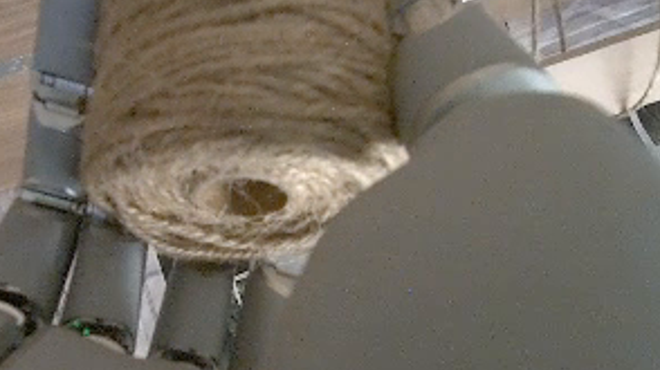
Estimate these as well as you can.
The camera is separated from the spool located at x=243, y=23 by 0.090 m.
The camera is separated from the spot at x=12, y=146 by 0.419 m.
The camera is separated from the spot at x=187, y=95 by 0.086 m.
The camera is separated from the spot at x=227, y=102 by 0.087 m.
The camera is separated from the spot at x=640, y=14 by 0.773 m.
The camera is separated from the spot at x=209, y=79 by 0.087 m.
